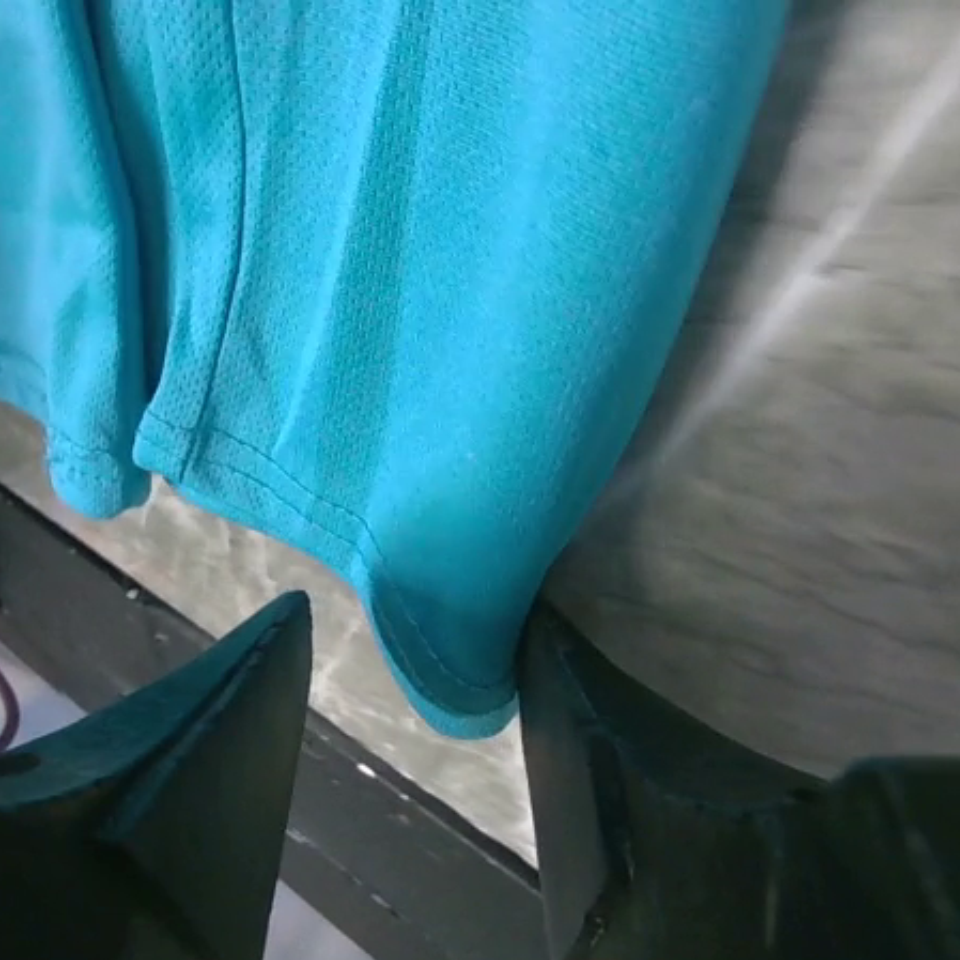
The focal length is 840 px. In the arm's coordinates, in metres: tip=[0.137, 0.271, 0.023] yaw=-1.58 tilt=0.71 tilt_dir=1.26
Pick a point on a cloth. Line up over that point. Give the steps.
Cloth: pixel (428, 219)
Going straight down, the gripper lands at: (412, 613)
Offset right in the image ~ -0.001 m
Offset up in the image ~ 0.068 m
Image right, in the arm's axes = (cos(yaw), sin(yaw)) = (cos(-1.58), sin(-1.58)) = (-0.009, -1.000)
Image up, in the arm's axes = (-sin(yaw), cos(yaw)) = (1.000, -0.009)
Move = offset right * image right + offset up * image up = -0.001 * (-0.009, -1.000) + 0.068 * (1.000, -0.009) = (0.068, 0.000) m
New position = tip + move = (0.137, 0.271) + (0.068, 0.000) = (0.205, 0.271) m
Distance to move = sqrt(0.068**2 + 0.000**2) = 0.068 m
Already lined up (within 0.02 m)? 0.068 >= 0.02, so no
